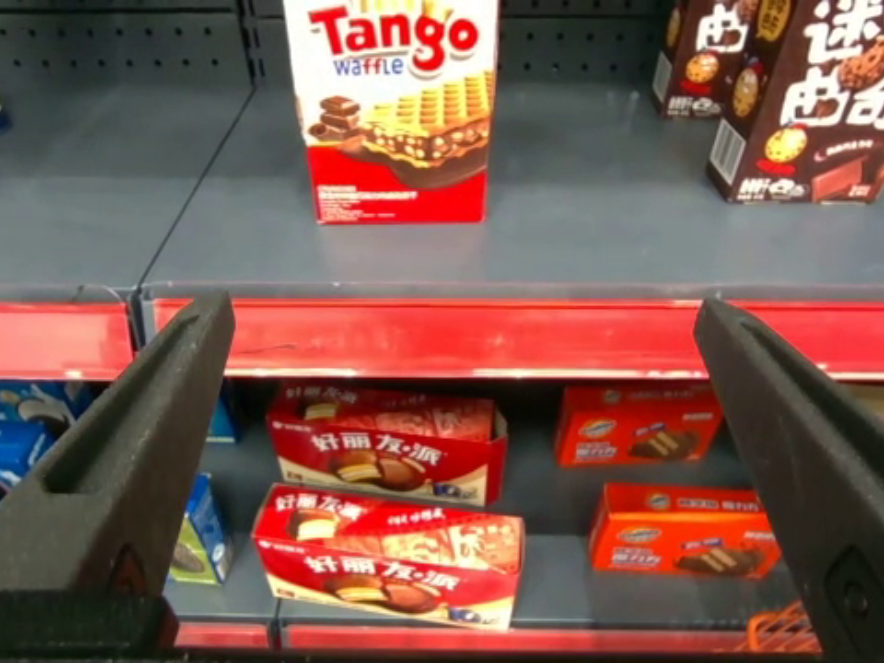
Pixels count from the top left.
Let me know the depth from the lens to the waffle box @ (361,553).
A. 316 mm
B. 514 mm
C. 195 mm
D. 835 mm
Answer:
B
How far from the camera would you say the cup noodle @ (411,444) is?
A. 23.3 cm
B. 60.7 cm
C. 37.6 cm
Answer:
B
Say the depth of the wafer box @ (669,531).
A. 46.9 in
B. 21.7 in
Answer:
B
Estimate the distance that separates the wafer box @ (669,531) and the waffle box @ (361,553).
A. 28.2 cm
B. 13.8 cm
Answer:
A
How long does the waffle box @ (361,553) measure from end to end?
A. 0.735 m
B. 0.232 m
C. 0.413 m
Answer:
B
